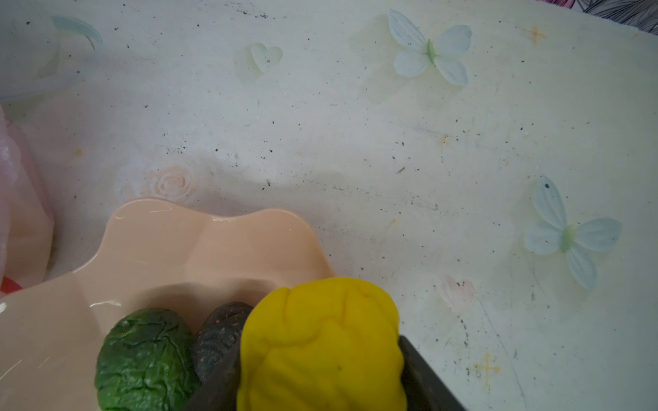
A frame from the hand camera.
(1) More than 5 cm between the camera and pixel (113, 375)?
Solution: Yes
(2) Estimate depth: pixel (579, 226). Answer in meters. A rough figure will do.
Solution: 0.25
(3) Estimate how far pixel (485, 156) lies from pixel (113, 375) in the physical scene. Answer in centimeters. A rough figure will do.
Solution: 35
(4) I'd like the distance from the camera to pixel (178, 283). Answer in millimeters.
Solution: 177
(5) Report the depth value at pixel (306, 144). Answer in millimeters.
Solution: 233
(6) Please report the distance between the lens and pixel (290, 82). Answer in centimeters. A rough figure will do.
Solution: 24
